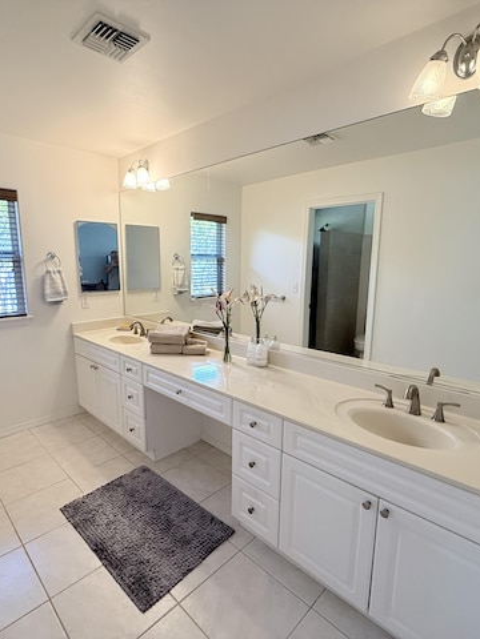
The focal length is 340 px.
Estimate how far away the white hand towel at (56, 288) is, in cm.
286.5
